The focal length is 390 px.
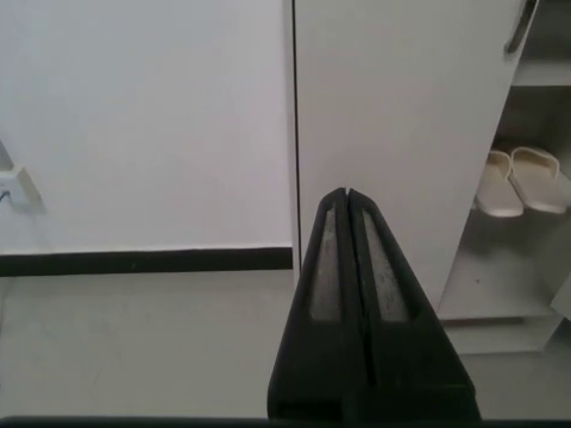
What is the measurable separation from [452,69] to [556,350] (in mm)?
683

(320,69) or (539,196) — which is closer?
(320,69)

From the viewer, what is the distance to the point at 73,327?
85.5 cm

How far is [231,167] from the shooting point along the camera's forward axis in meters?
0.776

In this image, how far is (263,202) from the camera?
832mm

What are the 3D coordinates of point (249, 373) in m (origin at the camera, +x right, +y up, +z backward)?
(-0.069, -0.307, -0.755)

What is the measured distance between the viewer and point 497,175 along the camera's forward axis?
0.616 metres

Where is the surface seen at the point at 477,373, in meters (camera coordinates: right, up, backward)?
(0.370, -0.309, -0.724)

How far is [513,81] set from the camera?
465mm

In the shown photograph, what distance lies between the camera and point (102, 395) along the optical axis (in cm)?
74.4

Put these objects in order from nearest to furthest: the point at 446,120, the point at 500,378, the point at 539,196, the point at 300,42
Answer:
the point at 300,42, the point at 446,120, the point at 539,196, the point at 500,378

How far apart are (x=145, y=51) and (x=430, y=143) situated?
0.473m

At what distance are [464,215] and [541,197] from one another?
0.523 ft

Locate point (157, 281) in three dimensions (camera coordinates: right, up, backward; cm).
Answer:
(-29.4, -15.6, -93.0)

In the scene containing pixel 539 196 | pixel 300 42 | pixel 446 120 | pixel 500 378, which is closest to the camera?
pixel 300 42

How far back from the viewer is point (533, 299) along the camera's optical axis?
0.686 m

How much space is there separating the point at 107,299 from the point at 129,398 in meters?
0.249

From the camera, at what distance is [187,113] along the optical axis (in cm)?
70.9

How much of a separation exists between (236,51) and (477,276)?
0.597 metres

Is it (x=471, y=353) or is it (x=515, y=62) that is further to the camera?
(x=471, y=353)

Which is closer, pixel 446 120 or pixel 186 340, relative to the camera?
pixel 446 120

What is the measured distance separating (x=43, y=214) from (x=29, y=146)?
0.543 ft

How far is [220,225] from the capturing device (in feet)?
2.859
